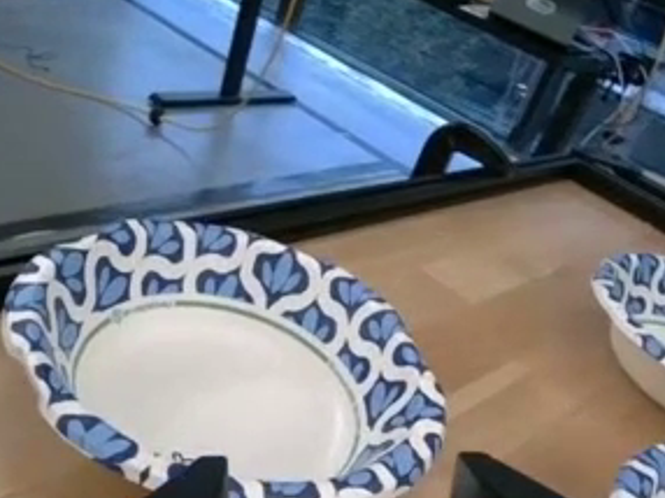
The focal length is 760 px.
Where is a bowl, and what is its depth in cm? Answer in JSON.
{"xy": [205, 345], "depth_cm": 36.2}
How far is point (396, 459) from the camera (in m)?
0.281
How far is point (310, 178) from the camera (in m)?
2.695
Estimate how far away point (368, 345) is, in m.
0.358
